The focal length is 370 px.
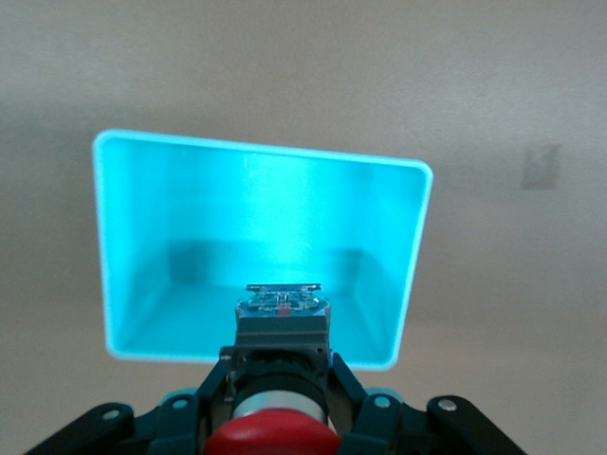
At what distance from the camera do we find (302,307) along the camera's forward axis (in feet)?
0.483

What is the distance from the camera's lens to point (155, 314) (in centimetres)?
20.8

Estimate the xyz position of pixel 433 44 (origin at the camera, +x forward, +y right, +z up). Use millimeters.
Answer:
(210, 73, 108)

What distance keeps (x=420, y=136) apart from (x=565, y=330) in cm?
19.1

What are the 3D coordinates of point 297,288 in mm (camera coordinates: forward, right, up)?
(161, -4, -25)

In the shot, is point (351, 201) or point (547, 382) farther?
point (547, 382)

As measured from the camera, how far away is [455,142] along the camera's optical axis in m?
0.227

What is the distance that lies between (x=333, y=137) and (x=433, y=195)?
0.247ft

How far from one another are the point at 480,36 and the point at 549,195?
0.369 feet

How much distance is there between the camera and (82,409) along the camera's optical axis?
267mm

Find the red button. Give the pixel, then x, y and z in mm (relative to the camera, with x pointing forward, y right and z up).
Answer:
[274,438], at (91, -8, -52)

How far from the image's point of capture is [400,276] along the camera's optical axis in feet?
0.711

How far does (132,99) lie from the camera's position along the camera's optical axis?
20.7 centimetres

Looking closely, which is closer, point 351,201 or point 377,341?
point 377,341

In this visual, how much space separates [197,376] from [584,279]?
0.289 m

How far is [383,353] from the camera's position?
0.197m

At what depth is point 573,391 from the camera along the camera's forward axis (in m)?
0.293

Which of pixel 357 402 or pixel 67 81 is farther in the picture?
pixel 67 81
